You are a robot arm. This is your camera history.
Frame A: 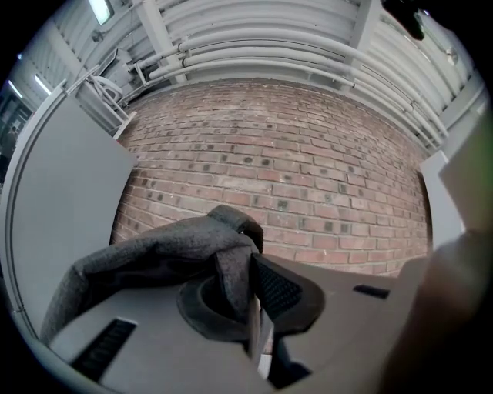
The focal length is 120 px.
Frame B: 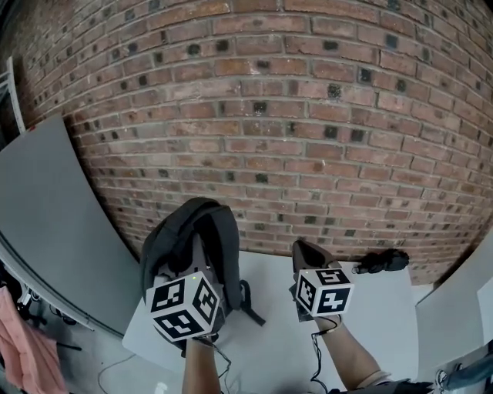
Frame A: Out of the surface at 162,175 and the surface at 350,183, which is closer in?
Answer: surface at 350,183
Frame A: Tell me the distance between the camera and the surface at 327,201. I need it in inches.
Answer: 16.7
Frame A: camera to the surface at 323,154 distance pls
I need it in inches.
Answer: 19.3
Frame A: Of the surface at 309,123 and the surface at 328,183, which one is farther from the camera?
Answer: surface at 309,123
